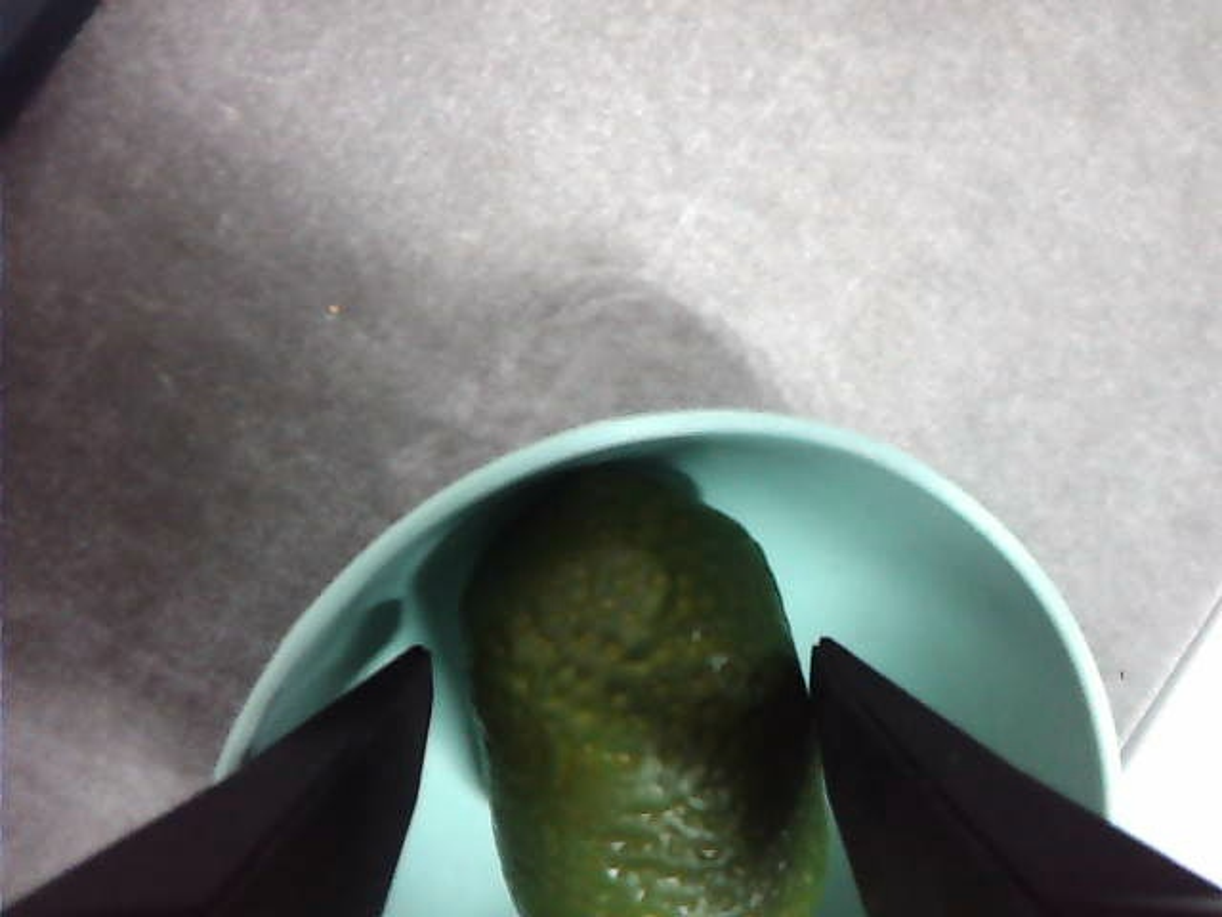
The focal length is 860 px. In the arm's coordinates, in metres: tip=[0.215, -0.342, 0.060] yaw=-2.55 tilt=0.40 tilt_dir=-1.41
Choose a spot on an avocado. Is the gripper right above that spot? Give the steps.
Avocado: at (640, 705)
Spot straight below the gripper: (632, 668)
Gap right in the picture ≈ -0.003 m
Gap up in the picture ≈ 0.001 m
Picture right, in the arm's axes = (cos(yaw), sin(yaw)) = (cos(-2.55), sin(-2.55)) = (-0.830, -0.558)
Picture up, in the arm's axes = (-sin(yaw), cos(yaw)) = (0.558, -0.830)
Move = gap right × picture right + gap up × picture up = -0.003 × (-0.830, -0.558) + 0.001 × (0.558, -0.830) = (0.003, 0.001) m
Target = tip + move = (0.215, -0.342) + (0.003, 0.001) = (0.218, -0.341) m
Length of the move = √(0.003² + 0.001²) = 0.003 m
Lined up (within 0.02 m)? 0.003 < 0.02, so yes
